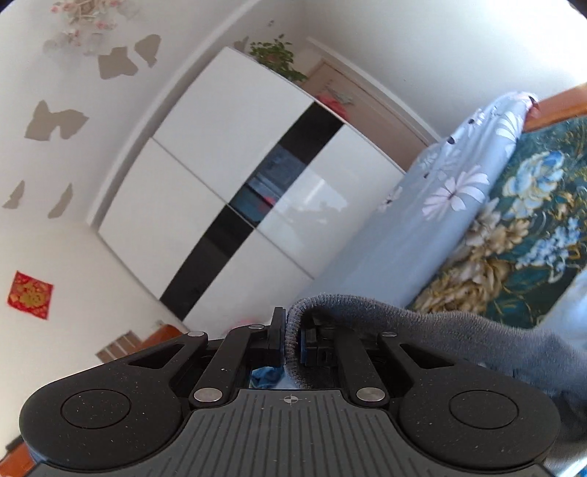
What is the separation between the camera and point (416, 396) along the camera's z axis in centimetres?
5.4

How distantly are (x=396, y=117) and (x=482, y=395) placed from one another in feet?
12.288

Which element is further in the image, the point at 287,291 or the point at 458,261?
the point at 287,291

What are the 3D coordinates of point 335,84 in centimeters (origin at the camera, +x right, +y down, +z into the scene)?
(58.9, -219.6, 310.0)

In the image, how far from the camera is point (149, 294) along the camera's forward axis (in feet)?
7.375

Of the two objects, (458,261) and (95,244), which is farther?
(95,244)

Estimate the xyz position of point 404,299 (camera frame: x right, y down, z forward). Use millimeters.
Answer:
(251, 104, 564)

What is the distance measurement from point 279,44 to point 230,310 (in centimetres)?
225.5

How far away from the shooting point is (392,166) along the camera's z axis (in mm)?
1828

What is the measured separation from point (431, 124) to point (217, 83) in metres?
2.482

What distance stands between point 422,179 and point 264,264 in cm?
131.0

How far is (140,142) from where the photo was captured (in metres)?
2.044

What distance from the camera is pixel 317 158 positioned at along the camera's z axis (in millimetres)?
1888

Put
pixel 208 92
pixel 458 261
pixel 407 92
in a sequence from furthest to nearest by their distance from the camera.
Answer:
pixel 407 92 → pixel 208 92 → pixel 458 261

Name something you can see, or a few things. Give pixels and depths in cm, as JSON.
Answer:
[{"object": "white wardrobe", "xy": [206, 191], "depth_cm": 202.9}]

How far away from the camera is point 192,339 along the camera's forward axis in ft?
0.278

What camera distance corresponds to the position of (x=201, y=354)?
0.080 metres

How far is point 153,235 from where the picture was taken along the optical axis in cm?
215.1
